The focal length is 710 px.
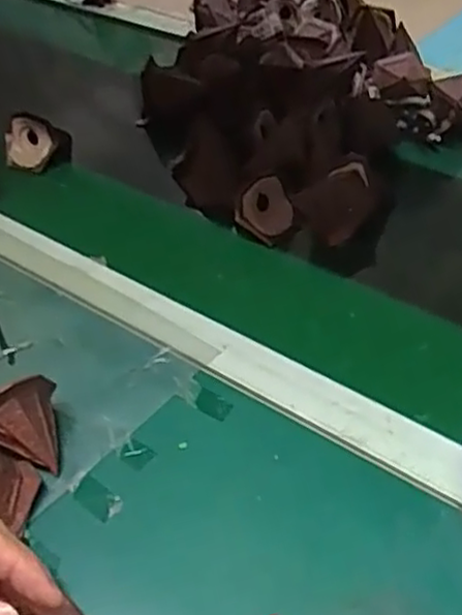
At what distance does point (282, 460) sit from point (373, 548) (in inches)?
3.57

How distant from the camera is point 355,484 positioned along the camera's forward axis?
1.504ft

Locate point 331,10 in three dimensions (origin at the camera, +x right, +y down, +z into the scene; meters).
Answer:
(0.133, -0.375, 0.925)

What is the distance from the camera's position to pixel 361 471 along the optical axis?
18.29 inches

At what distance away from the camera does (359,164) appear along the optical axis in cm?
66.2

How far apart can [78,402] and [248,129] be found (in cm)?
34.0

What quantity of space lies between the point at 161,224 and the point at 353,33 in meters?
0.34

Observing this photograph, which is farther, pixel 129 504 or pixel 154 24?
pixel 154 24

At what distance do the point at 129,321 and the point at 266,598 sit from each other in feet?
0.90

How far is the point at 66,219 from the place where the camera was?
0.87m

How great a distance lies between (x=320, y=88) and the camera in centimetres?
77.7

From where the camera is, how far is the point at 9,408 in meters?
0.49

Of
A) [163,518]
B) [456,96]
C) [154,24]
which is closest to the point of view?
[163,518]

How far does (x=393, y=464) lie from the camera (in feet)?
1.51

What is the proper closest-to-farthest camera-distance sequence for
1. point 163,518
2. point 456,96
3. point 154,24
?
point 163,518 → point 456,96 → point 154,24

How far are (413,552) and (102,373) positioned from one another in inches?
11.16

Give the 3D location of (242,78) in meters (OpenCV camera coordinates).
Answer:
(0.018, -0.250, 0.809)

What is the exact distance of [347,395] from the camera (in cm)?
50.9

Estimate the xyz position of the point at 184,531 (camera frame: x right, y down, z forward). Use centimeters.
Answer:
(-2.8, 14.5, 45.7)

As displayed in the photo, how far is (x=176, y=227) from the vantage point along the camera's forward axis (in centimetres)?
87.0

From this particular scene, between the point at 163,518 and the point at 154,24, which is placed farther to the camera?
the point at 154,24

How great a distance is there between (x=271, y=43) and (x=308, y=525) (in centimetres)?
58.4

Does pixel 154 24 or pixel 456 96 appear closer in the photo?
pixel 456 96
